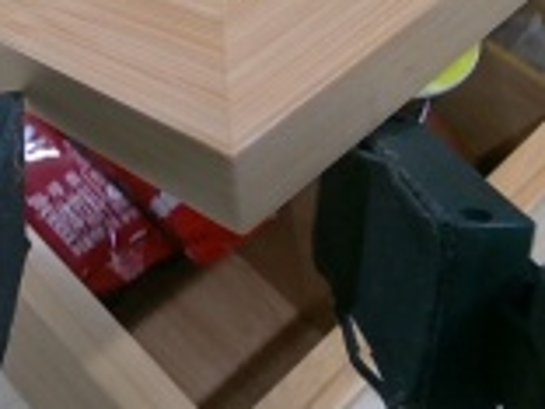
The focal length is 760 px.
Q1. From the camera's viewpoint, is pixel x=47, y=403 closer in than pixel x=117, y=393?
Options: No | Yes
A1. No

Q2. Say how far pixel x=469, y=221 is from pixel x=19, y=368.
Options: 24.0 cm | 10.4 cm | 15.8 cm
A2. 15.8 cm

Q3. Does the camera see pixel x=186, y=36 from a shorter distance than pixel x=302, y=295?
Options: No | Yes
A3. Yes

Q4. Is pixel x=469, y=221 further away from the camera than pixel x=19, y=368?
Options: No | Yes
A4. No

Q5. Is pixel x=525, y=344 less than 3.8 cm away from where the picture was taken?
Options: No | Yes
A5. No

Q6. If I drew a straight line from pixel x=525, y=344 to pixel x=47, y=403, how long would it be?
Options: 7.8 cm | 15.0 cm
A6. 15.0 cm

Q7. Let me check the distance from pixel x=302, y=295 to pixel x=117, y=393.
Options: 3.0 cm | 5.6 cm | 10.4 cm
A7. 10.4 cm

